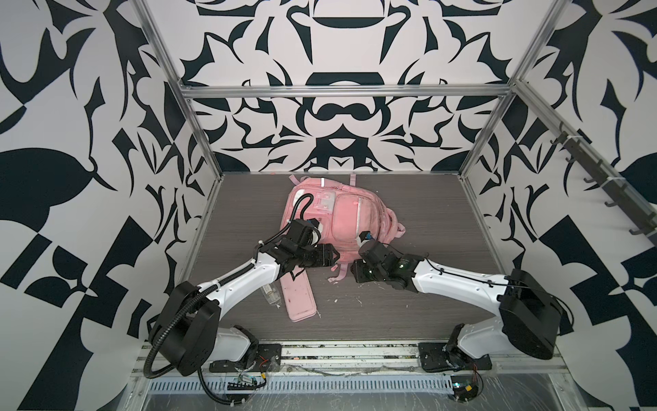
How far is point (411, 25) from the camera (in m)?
0.806
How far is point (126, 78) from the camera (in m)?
0.722
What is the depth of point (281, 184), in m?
1.236
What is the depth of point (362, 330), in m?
0.806
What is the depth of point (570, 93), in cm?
73.3
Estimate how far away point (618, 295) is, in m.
0.608
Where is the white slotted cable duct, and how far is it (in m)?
(400, 384), 0.718 m
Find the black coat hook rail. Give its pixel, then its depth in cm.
(620, 195), 56.0 cm
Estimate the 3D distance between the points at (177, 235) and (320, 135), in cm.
69.0
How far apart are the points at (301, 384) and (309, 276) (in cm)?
30.9
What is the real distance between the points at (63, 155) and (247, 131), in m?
0.632
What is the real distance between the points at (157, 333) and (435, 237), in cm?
93.2
